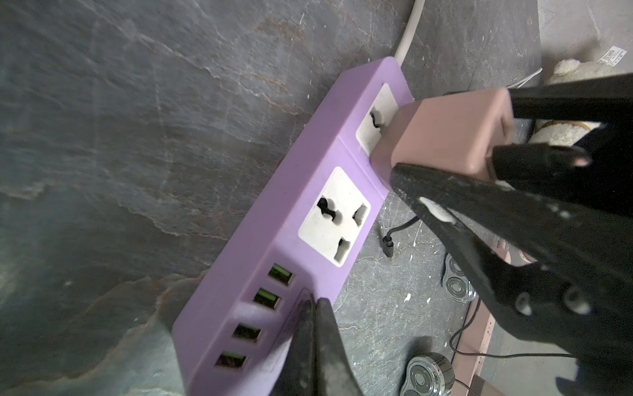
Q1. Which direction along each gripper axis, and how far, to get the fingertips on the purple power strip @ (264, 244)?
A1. left: 0.019 meters, then up: 0.033 meters, then forward: 0.003 meters

